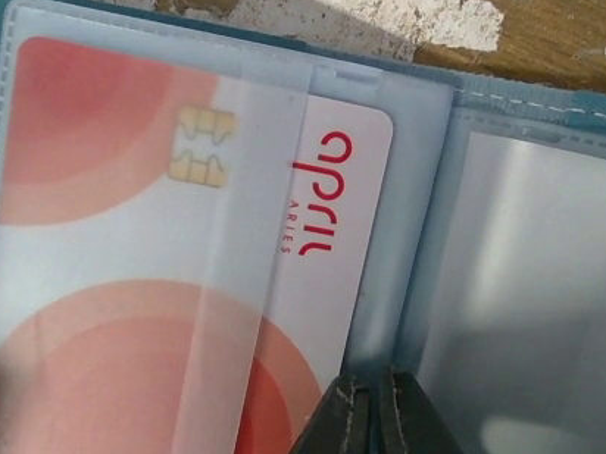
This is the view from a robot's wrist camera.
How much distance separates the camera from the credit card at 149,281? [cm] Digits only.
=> 9.3
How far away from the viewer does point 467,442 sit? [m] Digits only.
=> 0.087
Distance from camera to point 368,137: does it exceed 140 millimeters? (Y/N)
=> N
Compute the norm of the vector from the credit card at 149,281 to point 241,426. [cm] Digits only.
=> 2.7
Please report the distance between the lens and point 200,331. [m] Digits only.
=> 0.092
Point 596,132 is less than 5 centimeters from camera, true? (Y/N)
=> N
